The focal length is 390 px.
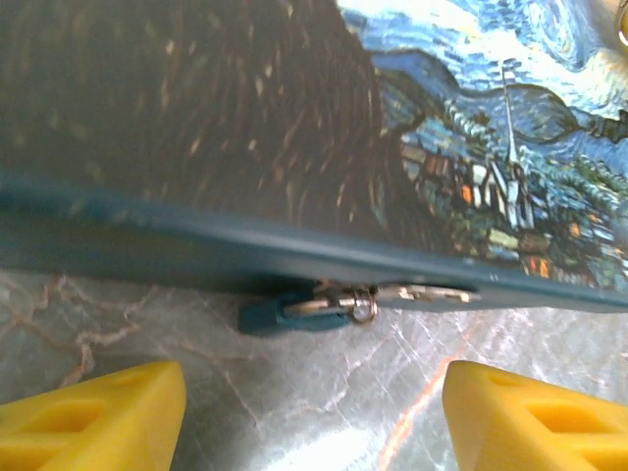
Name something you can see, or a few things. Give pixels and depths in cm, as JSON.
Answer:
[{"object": "padlock", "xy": [278, 315], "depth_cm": 9.5}, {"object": "table", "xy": [293, 393], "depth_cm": 12.1}]

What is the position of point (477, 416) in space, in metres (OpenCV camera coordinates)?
(0.034, 0.037, 0.078)

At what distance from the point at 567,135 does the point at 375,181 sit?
0.064 meters

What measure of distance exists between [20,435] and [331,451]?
91 mm

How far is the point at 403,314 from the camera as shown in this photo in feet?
0.496

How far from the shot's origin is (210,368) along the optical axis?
0.360ft

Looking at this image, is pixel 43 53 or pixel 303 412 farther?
pixel 303 412

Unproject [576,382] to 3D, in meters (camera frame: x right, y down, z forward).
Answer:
(0.143, 0.078, 0.205)

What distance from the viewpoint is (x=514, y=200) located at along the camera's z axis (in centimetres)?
7.2

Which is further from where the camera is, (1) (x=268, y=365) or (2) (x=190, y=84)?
(1) (x=268, y=365)

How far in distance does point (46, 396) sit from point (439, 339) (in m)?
0.135

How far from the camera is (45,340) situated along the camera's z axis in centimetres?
9.2

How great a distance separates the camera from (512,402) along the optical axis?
0.228ft

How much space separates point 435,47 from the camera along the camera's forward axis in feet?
0.227

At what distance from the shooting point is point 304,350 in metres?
0.126

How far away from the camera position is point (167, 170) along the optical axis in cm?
3.9

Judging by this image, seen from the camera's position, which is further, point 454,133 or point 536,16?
point 536,16

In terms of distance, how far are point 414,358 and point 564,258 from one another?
3.35 inches
